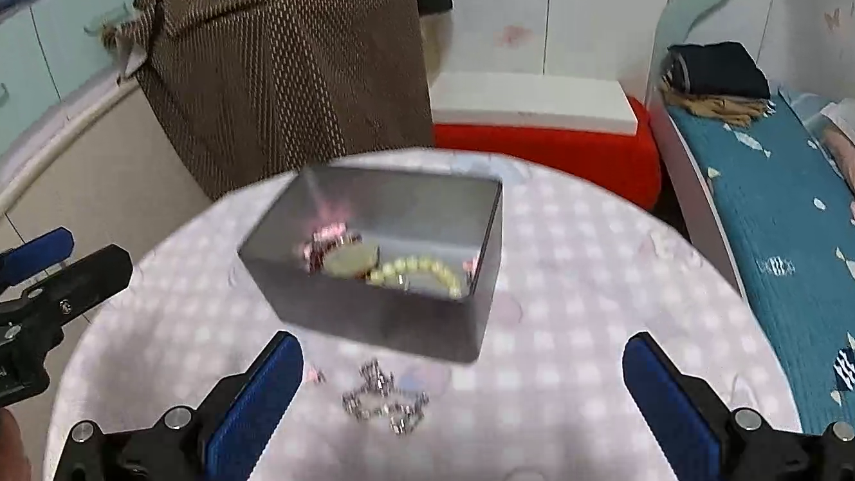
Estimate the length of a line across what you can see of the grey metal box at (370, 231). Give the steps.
Actual size ~ 11.4 cm
Edge pixels: (363, 343), (375, 168)
Size in the image = sqrt((375 - 363)**2 + (343 - 168)**2) = 175 px
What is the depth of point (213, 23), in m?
0.555
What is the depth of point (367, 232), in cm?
30.4
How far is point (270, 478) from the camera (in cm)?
17.2
